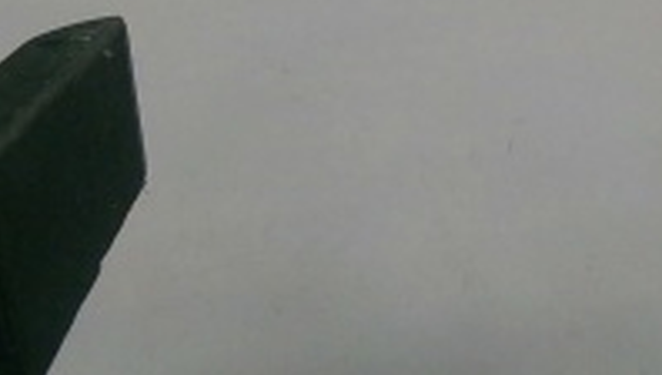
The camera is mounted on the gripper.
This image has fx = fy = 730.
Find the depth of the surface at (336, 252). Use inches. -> About 6.2 in.
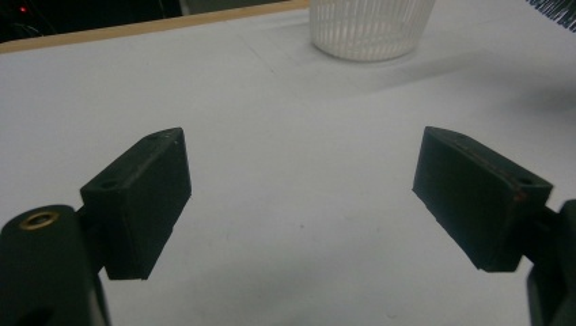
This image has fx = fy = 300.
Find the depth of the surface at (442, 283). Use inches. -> About 5.7 in.
